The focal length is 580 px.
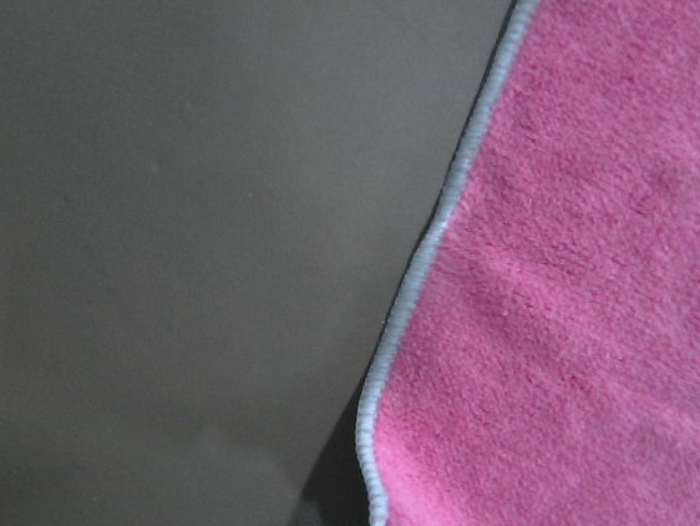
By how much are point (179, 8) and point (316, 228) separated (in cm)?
8.3

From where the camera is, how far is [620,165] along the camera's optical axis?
0.19 metres

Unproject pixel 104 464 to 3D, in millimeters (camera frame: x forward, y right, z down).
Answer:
(181, -77, 63)

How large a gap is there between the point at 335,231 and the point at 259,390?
5.6 centimetres

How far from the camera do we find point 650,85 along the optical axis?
7.55 inches

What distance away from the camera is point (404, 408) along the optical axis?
0.19 metres

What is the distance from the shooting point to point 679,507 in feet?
0.63

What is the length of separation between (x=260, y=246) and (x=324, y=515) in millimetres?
89

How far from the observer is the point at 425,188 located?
7.42 inches

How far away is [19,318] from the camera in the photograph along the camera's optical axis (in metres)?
0.18

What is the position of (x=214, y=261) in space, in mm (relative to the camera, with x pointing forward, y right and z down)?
(184, -43, -1)

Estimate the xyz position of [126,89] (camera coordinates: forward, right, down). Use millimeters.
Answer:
(182, -71, -55)

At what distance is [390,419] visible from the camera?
0.18m

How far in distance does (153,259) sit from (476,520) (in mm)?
132

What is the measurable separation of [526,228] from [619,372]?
0.181ft

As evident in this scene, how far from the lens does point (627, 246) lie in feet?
0.62

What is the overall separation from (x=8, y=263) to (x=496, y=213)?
0.511 feet

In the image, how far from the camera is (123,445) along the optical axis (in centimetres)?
18.1
